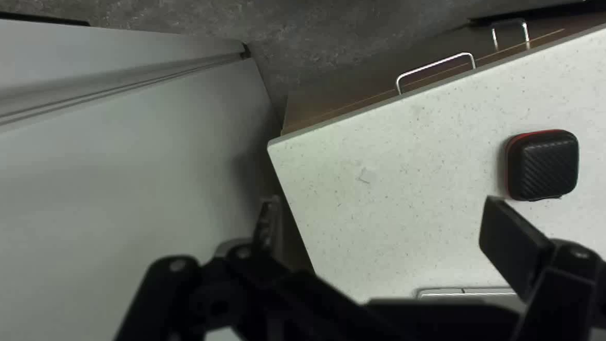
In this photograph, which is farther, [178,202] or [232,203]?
[232,203]

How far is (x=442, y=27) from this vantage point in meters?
1.239

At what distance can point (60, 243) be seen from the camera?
0.756 ft

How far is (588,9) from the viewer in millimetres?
619

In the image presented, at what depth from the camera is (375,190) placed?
438 mm

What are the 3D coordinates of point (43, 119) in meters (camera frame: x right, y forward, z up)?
(-0.168, 0.247, 0.033)

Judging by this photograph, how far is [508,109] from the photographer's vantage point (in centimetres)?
40.9

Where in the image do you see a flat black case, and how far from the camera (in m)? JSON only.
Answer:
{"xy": [548, 165], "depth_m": 0.400}

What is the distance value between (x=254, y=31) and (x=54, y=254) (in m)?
1.145

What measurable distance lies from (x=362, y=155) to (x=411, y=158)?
0.181 feet

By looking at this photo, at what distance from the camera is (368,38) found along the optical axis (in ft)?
4.106

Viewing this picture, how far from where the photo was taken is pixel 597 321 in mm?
114

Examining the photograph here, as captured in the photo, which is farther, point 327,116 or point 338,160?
point 327,116

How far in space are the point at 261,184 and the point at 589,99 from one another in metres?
0.519

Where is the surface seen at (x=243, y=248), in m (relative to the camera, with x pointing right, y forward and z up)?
(-0.018, 0.117, -0.024)

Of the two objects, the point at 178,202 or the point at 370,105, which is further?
the point at 370,105

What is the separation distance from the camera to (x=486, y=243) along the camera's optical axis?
6.14 inches
